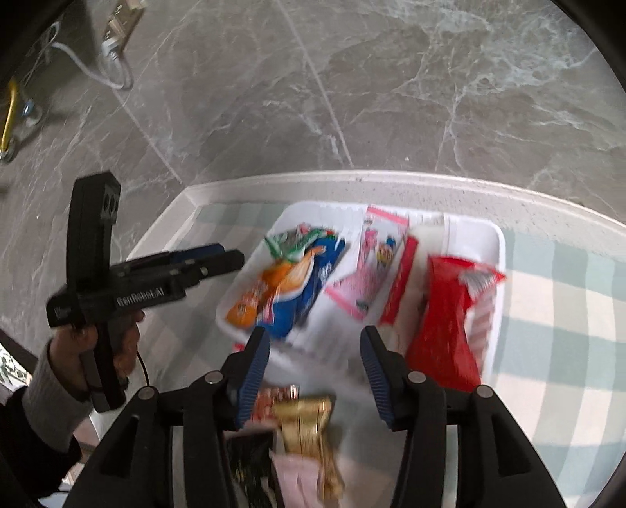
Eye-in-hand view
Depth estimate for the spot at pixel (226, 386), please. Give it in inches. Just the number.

2.9

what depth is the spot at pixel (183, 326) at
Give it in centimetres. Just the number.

30.7

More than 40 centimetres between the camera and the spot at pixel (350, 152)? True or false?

False.

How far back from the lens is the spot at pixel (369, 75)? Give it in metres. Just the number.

0.162

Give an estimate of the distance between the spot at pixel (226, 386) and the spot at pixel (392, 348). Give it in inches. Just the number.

4.8

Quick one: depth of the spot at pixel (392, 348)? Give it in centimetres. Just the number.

15.8

